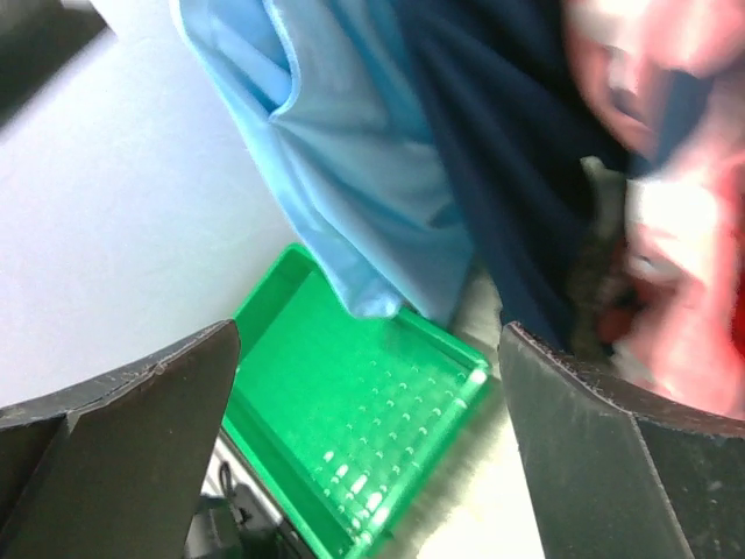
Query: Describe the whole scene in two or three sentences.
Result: Two dark gripper fingers reach in from the bottom corners, with a green plastic container between them on a pale surface. Light blue and dark navy fabric hangs or lies near the top, and blurry pink and red material fills the right side. A plain pale area takes up the upper left.
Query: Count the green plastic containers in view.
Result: One
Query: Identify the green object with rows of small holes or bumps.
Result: It is a green plastic basket or tray with raised edges.
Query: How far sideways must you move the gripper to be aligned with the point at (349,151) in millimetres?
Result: Left 23 millimetres.
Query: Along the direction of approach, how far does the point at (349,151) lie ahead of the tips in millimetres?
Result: 243 millimetres.
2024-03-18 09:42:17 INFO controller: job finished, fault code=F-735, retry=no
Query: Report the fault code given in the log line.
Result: F-735
